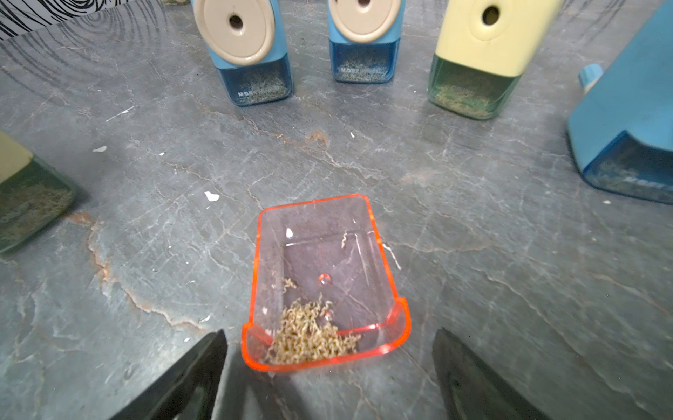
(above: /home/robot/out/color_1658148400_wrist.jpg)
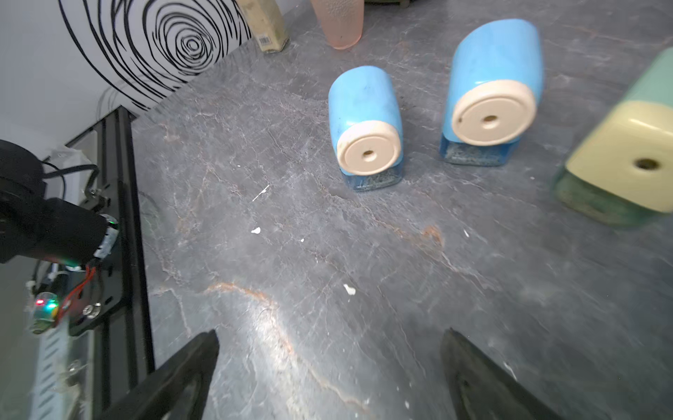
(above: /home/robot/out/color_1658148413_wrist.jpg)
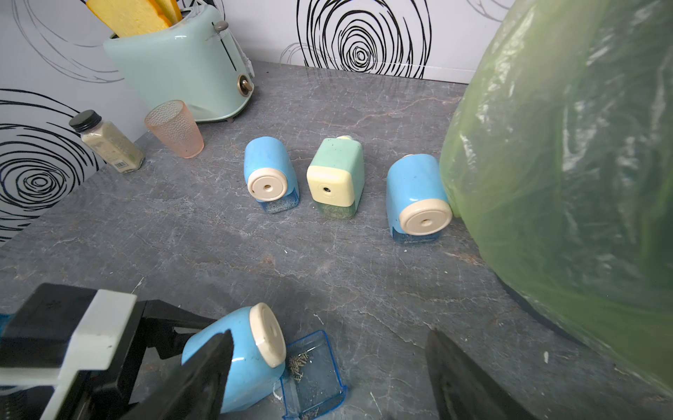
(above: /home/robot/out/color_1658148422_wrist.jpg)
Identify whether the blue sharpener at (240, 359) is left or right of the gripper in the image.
left
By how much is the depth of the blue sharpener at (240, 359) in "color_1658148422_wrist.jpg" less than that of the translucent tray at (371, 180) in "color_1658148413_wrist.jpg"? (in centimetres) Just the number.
4.0
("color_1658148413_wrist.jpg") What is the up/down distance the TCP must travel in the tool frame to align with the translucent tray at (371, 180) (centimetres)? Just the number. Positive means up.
1.5
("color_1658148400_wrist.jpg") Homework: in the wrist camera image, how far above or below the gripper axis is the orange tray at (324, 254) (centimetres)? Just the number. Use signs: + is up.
1.2
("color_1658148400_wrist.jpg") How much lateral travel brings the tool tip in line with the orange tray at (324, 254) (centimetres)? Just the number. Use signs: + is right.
-0.4
